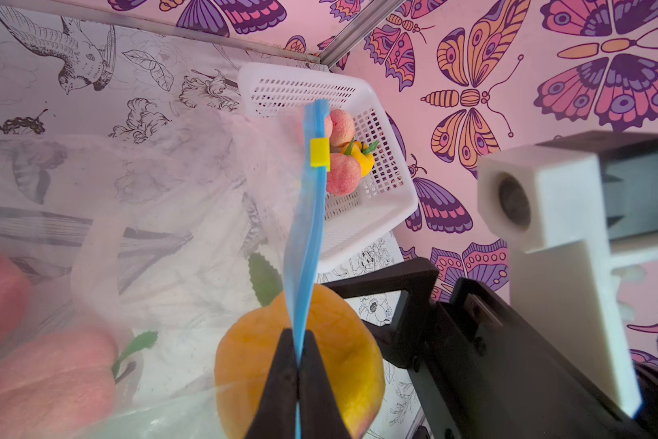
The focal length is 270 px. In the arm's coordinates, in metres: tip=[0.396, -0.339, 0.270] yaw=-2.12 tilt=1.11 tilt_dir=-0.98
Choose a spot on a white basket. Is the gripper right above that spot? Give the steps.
White basket: at (264, 78)
Where the gripper would land: (228, 344)
Gap right in the image: about 0.063 m
Gap up in the image: about 0.299 m
Image right, in the arm's axes = (cos(yaw), sin(yaw)) = (cos(-2.12), sin(-2.12)) = (-0.522, -0.853)
Image up, in the arm's axes = (-sin(yaw), cos(yaw)) = (0.853, -0.522)
Move = gap right * image right + gap up * image up = 0.063 * (-0.522, -0.853) + 0.299 * (0.853, -0.522) = (0.222, -0.210) m
Target = tip + move = (0.396, -0.339) + (0.222, -0.210) = (0.618, -0.549) m
Distance to move = sqrt(0.222^2 + (-0.210)^2) = 0.306 m
Lined up (within 0.02 m)? 0.306 >= 0.02, so no
